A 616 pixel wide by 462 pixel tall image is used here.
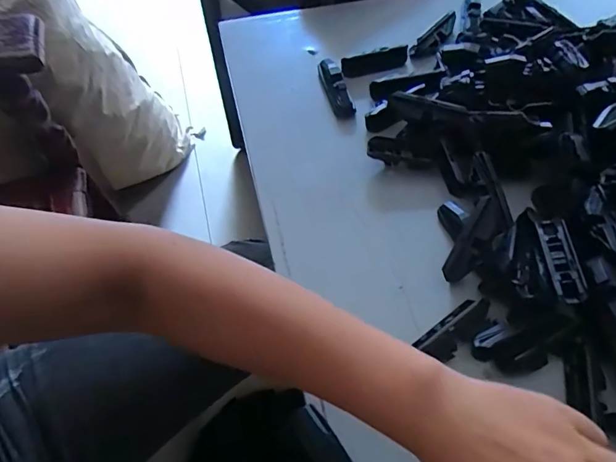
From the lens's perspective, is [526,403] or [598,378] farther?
[598,378]

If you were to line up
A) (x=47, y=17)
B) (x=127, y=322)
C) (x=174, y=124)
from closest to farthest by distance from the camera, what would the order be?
(x=127, y=322) → (x=47, y=17) → (x=174, y=124)

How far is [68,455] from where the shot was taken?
43.0cm

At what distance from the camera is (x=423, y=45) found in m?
0.49

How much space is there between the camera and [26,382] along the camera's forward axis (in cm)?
43.7

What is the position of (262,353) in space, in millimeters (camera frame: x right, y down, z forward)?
(-27, 72, 268)

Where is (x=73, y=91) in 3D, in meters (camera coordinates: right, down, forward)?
(-0.385, -0.229, 0.748)

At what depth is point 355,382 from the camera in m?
0.26

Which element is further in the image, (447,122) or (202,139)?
(202,139)

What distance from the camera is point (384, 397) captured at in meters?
0.26

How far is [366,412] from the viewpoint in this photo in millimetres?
264

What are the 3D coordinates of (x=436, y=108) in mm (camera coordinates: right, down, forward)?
(116, -111, 413)

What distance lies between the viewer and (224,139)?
1179 mm

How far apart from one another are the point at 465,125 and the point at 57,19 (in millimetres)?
643

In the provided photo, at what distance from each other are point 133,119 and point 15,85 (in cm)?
32.3

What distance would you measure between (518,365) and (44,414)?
42.2cm

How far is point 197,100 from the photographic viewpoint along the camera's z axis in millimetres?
1148

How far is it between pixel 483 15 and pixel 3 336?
0.53m

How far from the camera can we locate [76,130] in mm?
813

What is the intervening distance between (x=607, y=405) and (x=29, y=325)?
0.37 m

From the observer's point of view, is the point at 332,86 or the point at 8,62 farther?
the point at 8,62

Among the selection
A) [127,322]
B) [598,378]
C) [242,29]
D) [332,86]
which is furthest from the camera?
[242,29]

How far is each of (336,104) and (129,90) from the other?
0.60 m
